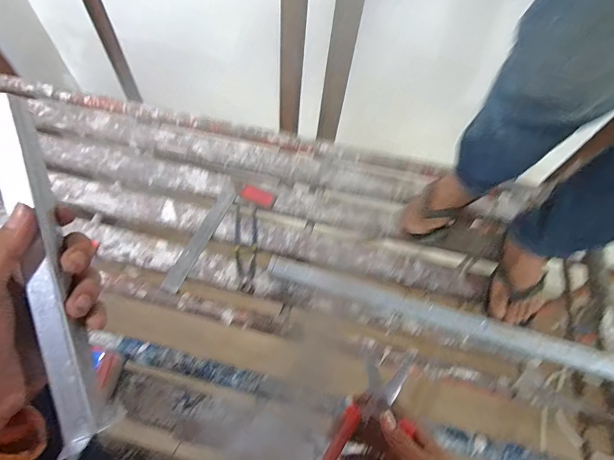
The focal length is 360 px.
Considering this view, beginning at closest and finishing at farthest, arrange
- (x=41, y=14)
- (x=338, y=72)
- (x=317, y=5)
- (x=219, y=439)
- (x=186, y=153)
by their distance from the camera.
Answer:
(x=219, y=439), (x=186, y=153), (x=317, y=5), (x=338, y=72), (x=41, y=14)

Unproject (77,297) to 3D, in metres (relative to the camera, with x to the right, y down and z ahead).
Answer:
(-0.150, 0.044, 0.226)

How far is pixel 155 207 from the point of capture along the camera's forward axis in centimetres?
80.7

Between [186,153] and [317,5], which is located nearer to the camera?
[186,153]

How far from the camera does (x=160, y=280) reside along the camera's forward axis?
73.3 cm

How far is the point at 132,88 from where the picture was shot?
1882 millimetres

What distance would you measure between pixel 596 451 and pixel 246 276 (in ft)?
2.504

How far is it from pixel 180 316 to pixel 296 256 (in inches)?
49.34

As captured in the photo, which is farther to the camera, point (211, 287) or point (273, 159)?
point (273, 159)

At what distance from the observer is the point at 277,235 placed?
796 mm

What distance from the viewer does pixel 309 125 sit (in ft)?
5.715

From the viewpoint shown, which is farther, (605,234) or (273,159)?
(273,159)

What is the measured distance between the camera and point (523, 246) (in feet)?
2.314

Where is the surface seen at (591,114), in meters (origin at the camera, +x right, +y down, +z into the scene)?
(0.311, -0.127, 0.413)

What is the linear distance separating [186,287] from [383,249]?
427mm

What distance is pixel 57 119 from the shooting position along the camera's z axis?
905 millimetres

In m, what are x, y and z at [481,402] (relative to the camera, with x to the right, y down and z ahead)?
(0.996, 0.991, 2.125)

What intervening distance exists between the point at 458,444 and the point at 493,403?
176.4 centimetres

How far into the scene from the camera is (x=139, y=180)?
840 mm

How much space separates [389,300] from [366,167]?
1.145ft

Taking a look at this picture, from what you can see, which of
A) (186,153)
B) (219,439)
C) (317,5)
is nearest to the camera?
(219,439)

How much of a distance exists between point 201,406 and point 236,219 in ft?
1.267

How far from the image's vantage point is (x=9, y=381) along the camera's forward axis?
21.7 centimetres
